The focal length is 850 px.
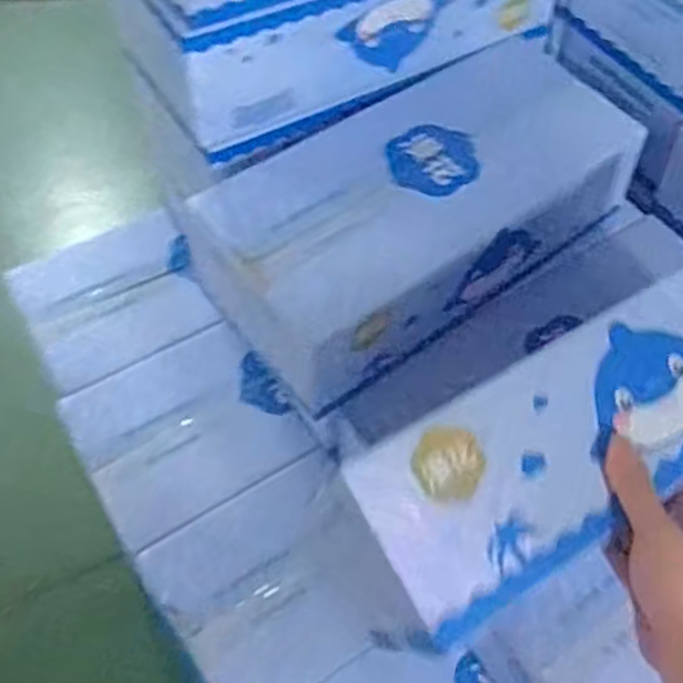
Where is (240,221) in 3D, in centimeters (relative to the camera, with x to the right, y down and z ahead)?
(-8.0, -9.9, 71.0)

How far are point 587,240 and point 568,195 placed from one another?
0.296 feet

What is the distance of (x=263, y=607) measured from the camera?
77.9 centimetres

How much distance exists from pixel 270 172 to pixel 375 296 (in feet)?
0.523

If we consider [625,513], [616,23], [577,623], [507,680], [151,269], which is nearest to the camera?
[625,513]

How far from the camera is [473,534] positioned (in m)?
0.489

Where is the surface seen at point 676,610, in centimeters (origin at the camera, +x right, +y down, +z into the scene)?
(18.9, 15.1, 47.2)

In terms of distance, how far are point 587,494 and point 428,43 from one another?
1.628 feet

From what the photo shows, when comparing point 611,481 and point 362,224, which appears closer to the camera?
point 611,481

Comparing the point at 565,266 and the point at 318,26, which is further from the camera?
the point at 565,266

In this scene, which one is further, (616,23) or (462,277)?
(616,23)

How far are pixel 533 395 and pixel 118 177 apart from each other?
6.074ft

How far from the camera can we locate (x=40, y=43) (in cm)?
232.9

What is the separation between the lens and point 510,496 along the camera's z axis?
0.500 metres

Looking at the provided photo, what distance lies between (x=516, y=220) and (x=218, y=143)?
273 millimetres

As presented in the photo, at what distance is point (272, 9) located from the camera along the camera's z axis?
2.281ft

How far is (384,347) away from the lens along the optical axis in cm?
73.0

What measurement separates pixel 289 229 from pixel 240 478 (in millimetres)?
260

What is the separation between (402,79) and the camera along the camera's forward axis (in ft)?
2.707

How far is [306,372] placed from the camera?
0.682 m

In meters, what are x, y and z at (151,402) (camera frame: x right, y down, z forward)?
(-0.186, 0.059, 0.893)

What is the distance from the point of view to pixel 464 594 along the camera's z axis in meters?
0.477

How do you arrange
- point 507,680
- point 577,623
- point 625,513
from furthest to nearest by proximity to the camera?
1. point 507,680
2. point 577,623
3. point 625,513
